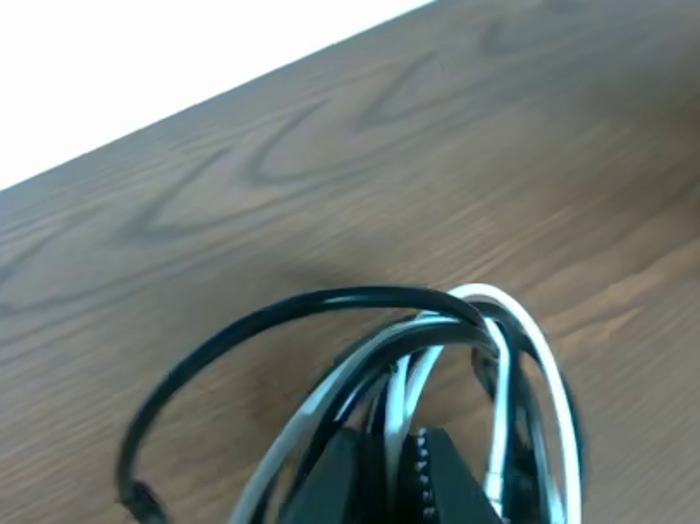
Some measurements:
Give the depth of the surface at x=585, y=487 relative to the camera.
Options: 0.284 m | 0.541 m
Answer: 0.284 m
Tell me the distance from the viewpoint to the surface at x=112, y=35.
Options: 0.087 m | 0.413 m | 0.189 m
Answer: 0.413 m
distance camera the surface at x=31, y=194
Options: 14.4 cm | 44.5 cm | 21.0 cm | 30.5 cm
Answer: 44.5 cm
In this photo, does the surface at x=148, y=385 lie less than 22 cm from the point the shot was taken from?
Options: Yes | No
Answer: No
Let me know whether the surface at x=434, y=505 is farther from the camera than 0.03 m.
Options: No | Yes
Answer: Yes
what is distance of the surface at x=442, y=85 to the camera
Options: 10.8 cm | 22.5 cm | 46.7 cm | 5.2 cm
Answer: 46.7 cm
